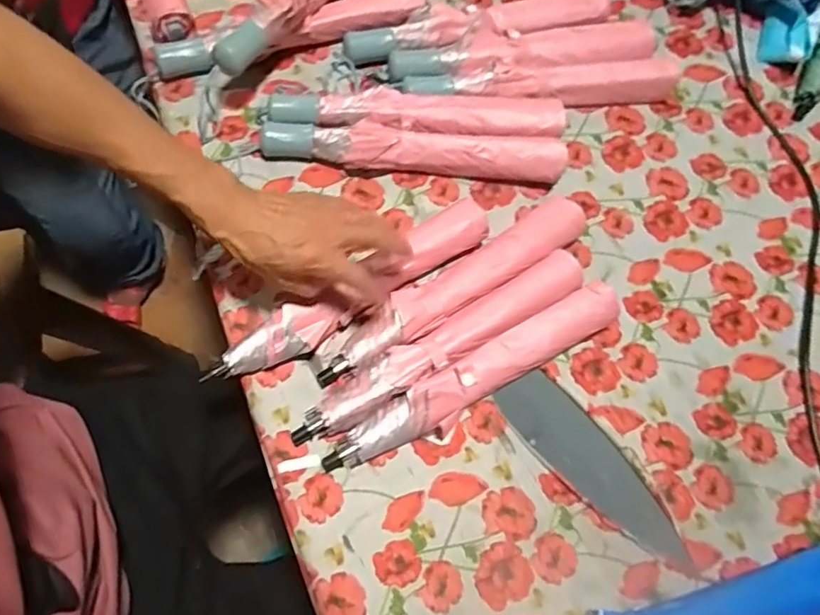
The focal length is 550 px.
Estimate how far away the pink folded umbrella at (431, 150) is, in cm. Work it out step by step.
Opposite edges: (258, 138), (568, 164)
Physical size ≈ 34.8 cm
Size in the image = sqrt((568 - 258)^2 + (164 - 138)^2) = 311 px
Distance = focal length * physical size / size in the image = 550 * 34.8 / 311 = 61.5 cm
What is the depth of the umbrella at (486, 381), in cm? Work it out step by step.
Opposite edges: (322, 468), (616, 296)
Physical size ≈ 32.9 cm
Size in the image = sqrt((616 - 322)^2 + (468 - 296)^2) = 341 px
Distance = focal length * physical size / size in the image = 550 * 32.9 / 341 = 53.1 cm
